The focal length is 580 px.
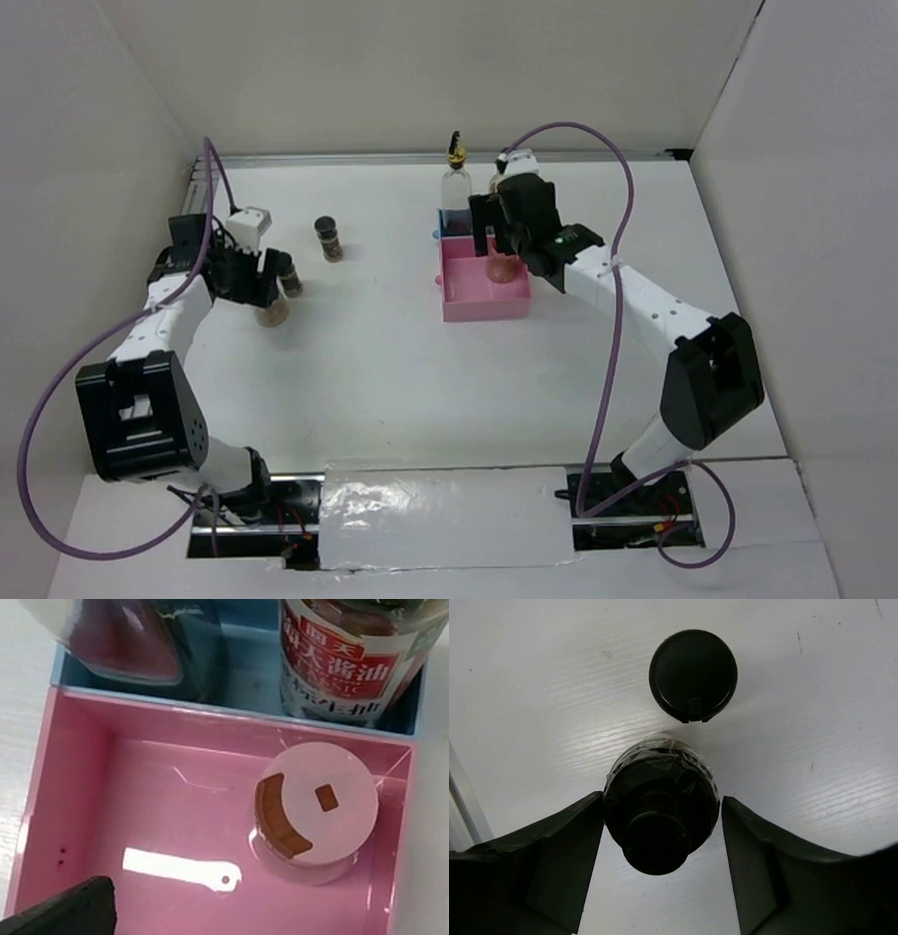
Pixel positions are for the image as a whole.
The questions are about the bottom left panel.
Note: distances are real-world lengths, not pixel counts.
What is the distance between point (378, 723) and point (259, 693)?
7.9cm

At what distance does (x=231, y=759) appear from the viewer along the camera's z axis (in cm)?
33.2

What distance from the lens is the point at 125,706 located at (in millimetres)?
277

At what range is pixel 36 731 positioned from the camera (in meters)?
0.349

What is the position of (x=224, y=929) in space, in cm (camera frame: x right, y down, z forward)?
(0.0, 8.9, 31.5)

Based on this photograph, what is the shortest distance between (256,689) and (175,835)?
9.4 centimetres

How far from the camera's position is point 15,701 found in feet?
1.160

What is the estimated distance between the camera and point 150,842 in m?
0.328

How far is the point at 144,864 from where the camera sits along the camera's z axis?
32.7 cm

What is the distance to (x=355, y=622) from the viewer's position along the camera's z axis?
0.577 feet

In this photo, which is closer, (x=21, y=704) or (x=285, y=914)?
(x=285, y=914)

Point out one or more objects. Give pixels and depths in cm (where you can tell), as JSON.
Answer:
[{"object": "red-label bottle", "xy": [366, 600], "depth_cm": 17.0}, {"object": "blue tray", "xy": [222, 615]}, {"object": "pink-capped jar", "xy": [320, 810], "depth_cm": 21.5}]

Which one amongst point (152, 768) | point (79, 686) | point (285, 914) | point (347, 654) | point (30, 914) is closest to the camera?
point (30, 914)

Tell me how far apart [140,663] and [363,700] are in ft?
0.304

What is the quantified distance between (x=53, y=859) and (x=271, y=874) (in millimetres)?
112

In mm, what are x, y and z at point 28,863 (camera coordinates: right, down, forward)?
(-85, 43, 265)

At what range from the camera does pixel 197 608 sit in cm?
26.0

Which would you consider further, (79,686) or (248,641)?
(248,641)
